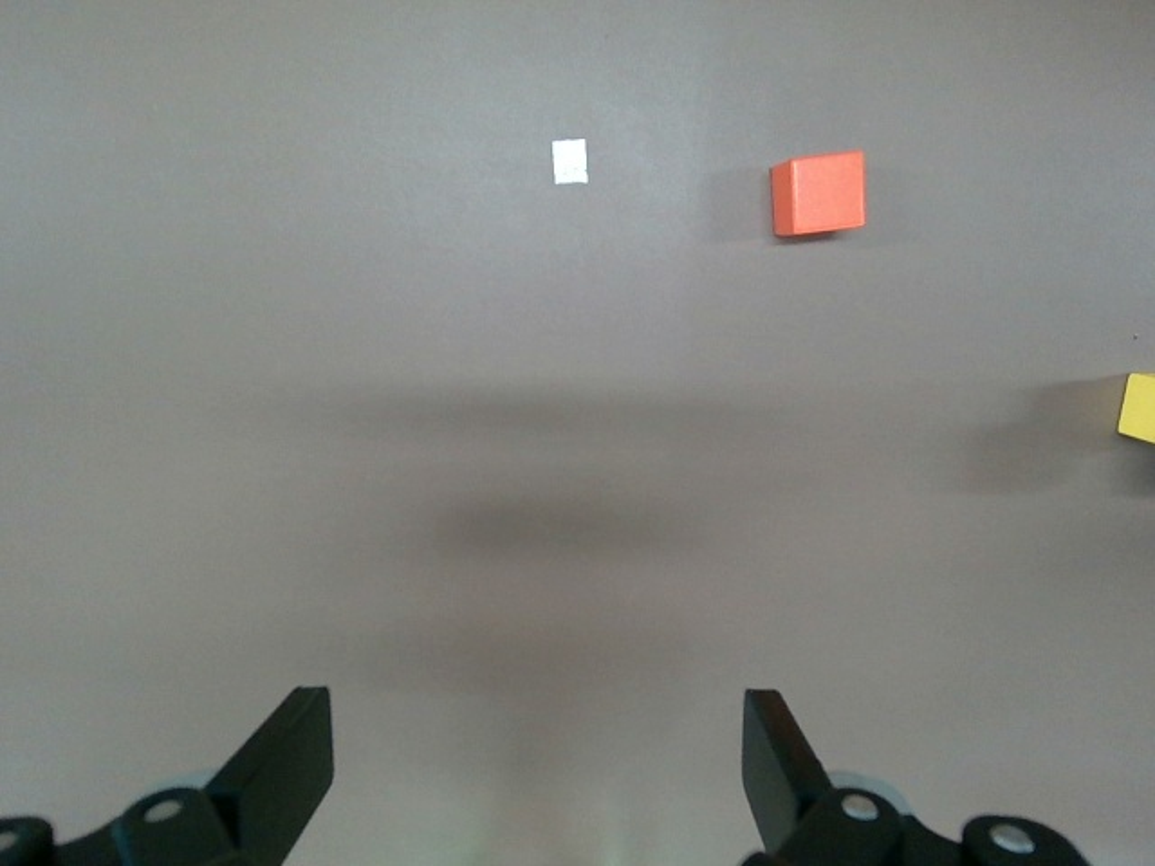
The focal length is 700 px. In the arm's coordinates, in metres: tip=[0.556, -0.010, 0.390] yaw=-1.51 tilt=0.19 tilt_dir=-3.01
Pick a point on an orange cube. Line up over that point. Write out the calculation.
Orange cube: at (820, 190)
Spot straight below the gripper: (562, 382)
Gap right in the image ≈ 0.178 m
Gap up in the image ≈ 0.136 m
Image right, in the arm's axes = (cos(yaw), sin(yaw)) = (cos(-1.51), sin(-1.51)) = (0.061, -0.998)
Image up, in the arm's axes = (-sin(yaw), cos(yaw)) = (0.998, 0.061)
Move = gap right × image right + gap up × image up = 0.178 × (0.061, -0.998) + 0.136 × (0.998, 0.061) = (0.147, -0.169) m
Goal = tip + move = (0.556, -0.010) + (0.147, -0.169) = (0.703, -0.179) m
Length of the move = √(0.147² + (-0.169)²) = 0.224 m
Lined up to begin with (within 0.02 m)? 0.224 ≥ 0.02, so no
